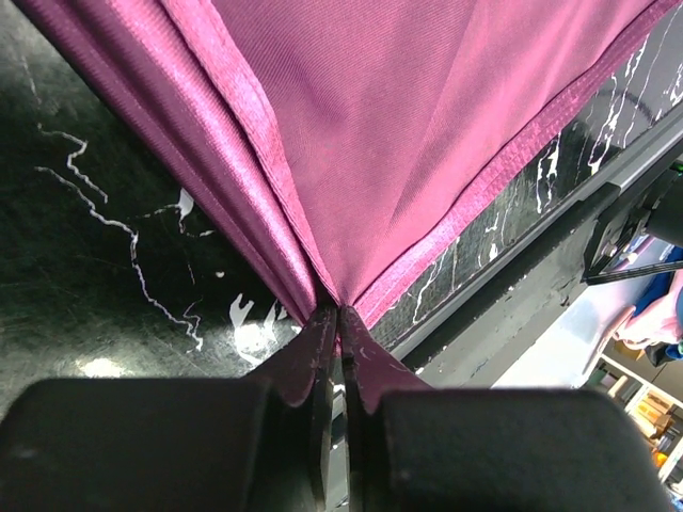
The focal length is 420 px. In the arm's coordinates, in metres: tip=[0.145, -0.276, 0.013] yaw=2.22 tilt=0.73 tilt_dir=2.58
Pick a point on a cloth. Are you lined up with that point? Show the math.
Cloth: at (339, 133)
Going straight down, the gripper lands at: (328, 305)
Error right in the picture ≈ 0.003 m
Error up in the picture ≈ 0.063 m
Picture right, in the arm's axes = (cos(yaw), sin(yaw)) = (cos(2.22), sin(2.22)) = (-0.605, 0.797)
Picture up, in the arm's axes = (-sin(yaw), cos(yaw)) = (-0.797, -0.605)
Move = error right · picture right + error up · picture up = 0.003 · (-0.605, 0.797) + 0.063 · (-0.797, -0.605) = (-0.052, -0.036) m
Target = tip + move = (0.145, -0.276) + (-0.052, -0.036) = (0.093, -0.312) m
Distance to move = √((-0.052)² + (-0.036)²) = 0.063 m
Lined up (within 0.02 m)? 0.063 ≥ 0.02, so no
